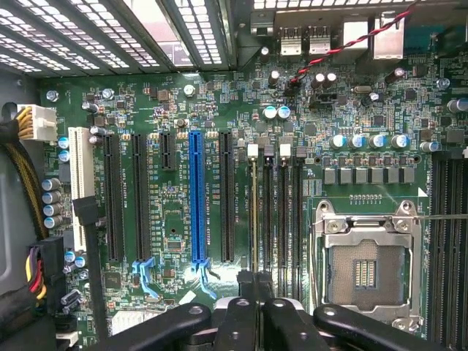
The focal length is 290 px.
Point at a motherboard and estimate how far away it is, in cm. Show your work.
Position in the image: (220, 175)
Opposite edges: (60, 202), (432, 192)
Span in pixels = sqrt((432 - 60)**2 + (202 - 192)**2) = 372 px
Actual span ~ 26.4 cm
Depth = focal length * actual span / span in pixels = 290 * 26.4 / 372 = 20.6 cm
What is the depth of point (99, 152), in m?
0.207
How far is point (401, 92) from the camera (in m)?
0.192
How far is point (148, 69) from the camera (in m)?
0.195
